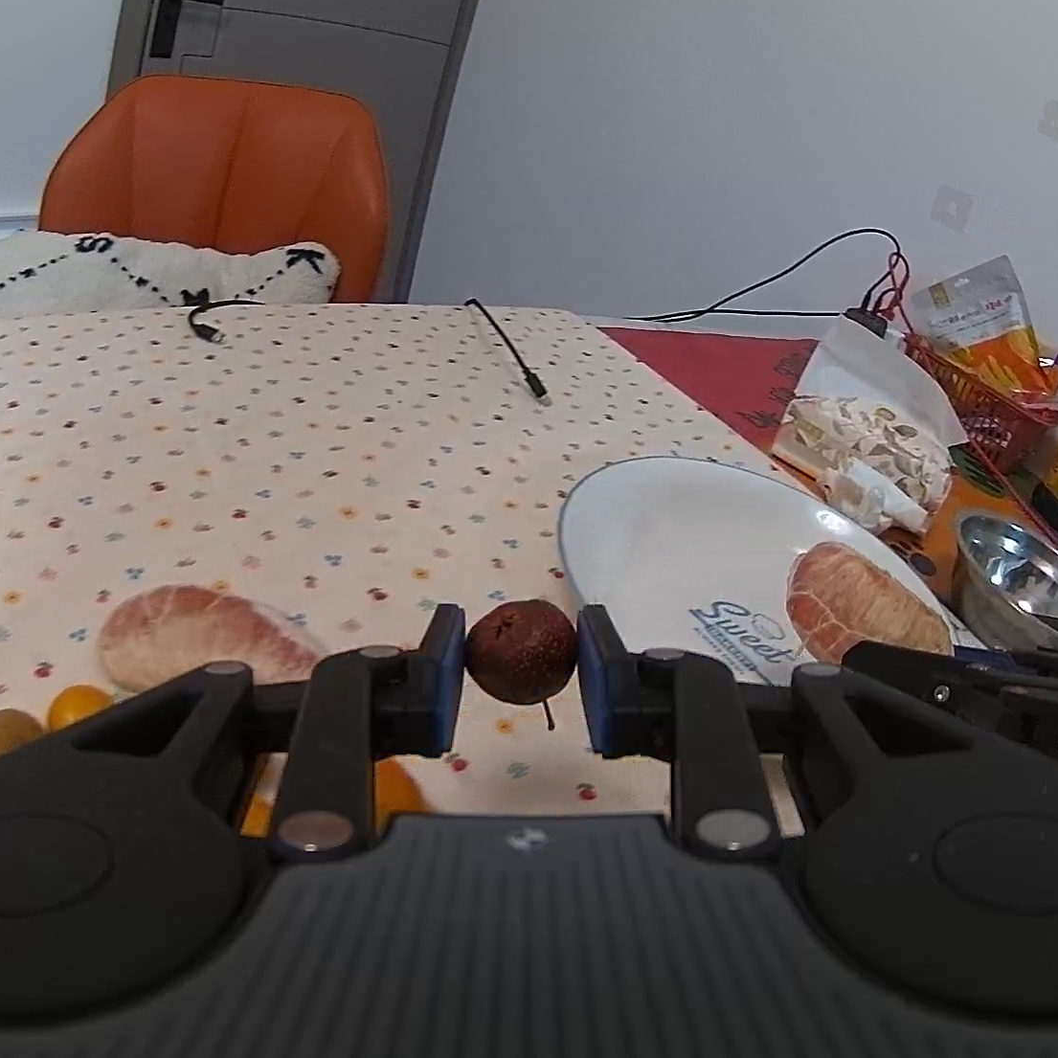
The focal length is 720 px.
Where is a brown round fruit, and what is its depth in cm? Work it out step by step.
Pixel: (520, 649)
Endpoints: (520, 601), (520, 704)
Apparent size = 704 - 601 = 103 px
Real size ≈ 2.1 cm
Depth = focal length × real size / apparent size = 720 × 2.1 / 103 = 14.7 cm
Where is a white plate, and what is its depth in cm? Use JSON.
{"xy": [685, 546], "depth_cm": 35.8}
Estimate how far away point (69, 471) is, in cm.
29.2
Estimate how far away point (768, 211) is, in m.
1.016
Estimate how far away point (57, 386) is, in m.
0.353
